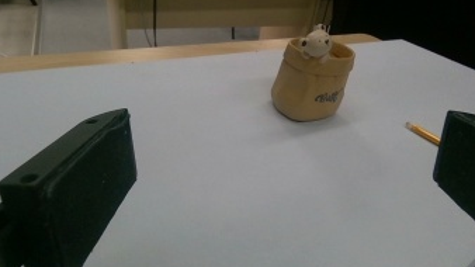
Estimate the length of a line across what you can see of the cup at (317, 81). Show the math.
Physical span: about 7.3 cm
Endpoints: (280, 70), (343, 90)
Span in pixels = sqrt((343 - 280)^2 + (90 - 70)^2) = 66 px
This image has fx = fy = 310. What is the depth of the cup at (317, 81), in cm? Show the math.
Distance from the camera = focal length * physical span / span in pixels = 310 * 7.3 / 66 = 34.3 cm
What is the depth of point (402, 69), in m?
0.53
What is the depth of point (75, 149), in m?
0.07
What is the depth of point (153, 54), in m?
0.49
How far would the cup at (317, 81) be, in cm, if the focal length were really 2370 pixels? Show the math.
Distance from the camera = focal length * physical span / span in pixels = 2370 * 7.3 / 66 = 262.1 cm
